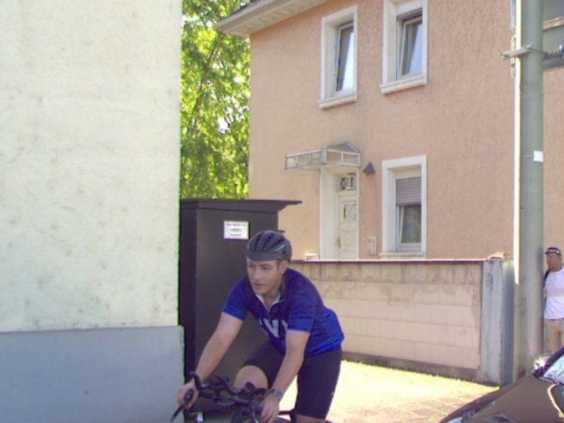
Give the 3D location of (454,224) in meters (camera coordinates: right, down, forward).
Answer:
(3.20, 0.22, 15.13)

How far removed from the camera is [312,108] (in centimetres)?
1917

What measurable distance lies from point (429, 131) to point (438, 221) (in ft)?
5.48

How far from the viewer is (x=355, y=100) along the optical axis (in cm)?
1778

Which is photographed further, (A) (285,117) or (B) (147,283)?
(A) (285,117)

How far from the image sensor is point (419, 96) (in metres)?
16.1

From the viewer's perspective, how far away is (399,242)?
55.0 ft

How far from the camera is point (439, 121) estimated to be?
51.0 feet

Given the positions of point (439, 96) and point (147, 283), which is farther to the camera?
point (439, 96)

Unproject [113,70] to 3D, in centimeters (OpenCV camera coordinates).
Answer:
(-136, -111, 715)

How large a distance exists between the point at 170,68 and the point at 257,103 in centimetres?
1381

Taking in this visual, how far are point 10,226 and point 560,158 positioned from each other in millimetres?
9310

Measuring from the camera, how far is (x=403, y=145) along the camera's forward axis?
53.9ft

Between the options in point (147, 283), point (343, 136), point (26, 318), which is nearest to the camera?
point (26, 318)

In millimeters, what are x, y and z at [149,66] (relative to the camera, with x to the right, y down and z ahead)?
(-1095, -1171, 7340)

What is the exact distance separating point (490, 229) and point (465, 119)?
203 centimetres

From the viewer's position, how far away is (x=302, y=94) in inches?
769

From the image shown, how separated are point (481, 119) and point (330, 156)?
3.68 meters

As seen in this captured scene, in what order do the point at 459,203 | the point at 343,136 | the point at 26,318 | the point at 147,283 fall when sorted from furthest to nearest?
the point at 343,136 → the point at 459,203 → the point at 147,283 → the point at 26,318

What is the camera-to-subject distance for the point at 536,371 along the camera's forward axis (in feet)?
14.6

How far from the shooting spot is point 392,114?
16716 millimetres

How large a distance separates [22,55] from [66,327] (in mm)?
2051
